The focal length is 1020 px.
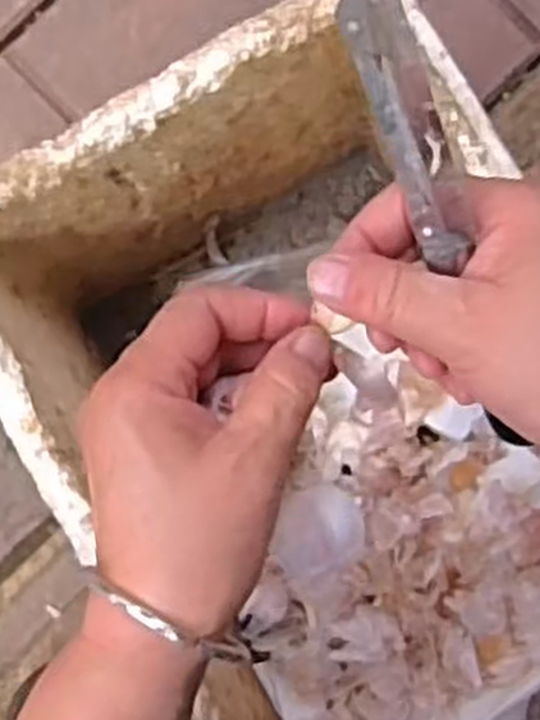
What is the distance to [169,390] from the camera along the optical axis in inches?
12.31

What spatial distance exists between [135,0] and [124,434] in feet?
2.079

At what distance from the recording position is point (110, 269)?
744mm

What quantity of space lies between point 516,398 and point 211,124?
1.230 ft

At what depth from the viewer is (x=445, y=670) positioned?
641 mm

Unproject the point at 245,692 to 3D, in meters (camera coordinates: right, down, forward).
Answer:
(-0.016, 0.207, 0.618)

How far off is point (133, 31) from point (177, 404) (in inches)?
24.10

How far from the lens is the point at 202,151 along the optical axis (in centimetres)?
64.9

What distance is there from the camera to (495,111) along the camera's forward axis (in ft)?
2.678

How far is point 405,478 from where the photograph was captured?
678mm

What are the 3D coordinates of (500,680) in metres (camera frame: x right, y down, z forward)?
(0.151, 0.210, 0.636)

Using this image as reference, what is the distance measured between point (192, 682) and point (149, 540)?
0.046m

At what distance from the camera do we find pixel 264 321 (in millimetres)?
339

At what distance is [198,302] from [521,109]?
1.838 feet

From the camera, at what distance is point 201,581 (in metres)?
0.299

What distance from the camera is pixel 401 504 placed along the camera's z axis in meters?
0.680

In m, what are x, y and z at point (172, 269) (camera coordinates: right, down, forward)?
(-0.072, -0.066, 0.792)
